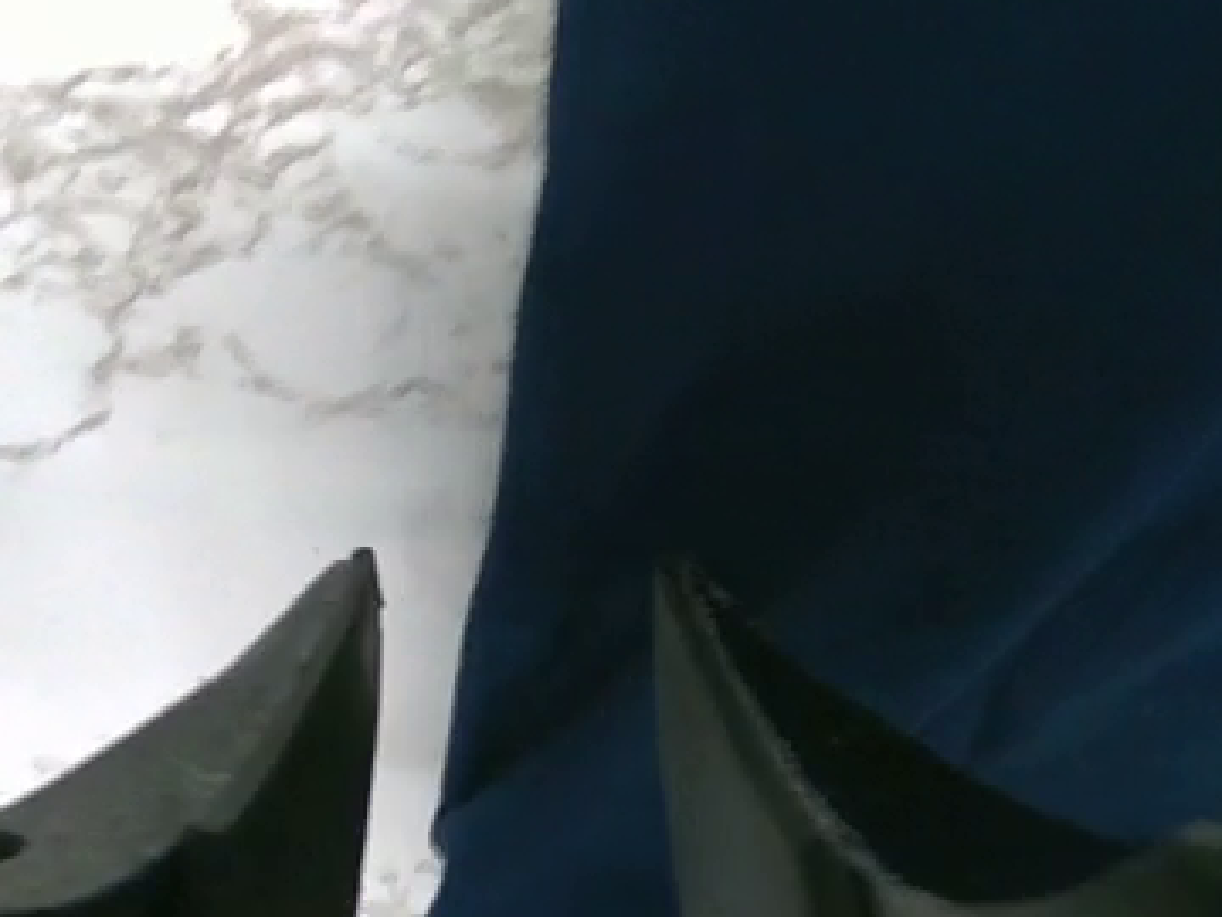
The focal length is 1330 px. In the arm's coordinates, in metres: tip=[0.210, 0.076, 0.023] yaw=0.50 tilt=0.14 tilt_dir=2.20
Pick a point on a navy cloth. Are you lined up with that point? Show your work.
Navy cloth: at (1074, 266)
Going straight down, the gripper lands at: (515, 521)
Gap right in the picture ~ 0.056 m
Gap up in the picture ~ 0.036 m
Picture right, in the arm's axes = (cos(yaw), sin(yaw)) = (cos(0.50), sin(0.50)) = (0.878, 0.479)
Picture up, in the arm's axes = (-sin(yaw), cos(yaw)) = (-0.479, 0.878)
Move = gap right * picture right + gap up * picture up = 0.056 * (0.878, 0.479) + 0.036 * (-0.479, 0.878) = (0.032, 0.058) m
Goal = tip + move = (0.210, 0.076) + (0.032, 0.058) = (0.242, 0.134) m
Distance to move = sqrt(0.032**2 + 0.058**2) = 0.066 m
Lined up (within 0.02 m)? 0.066 >= 0.02, so no
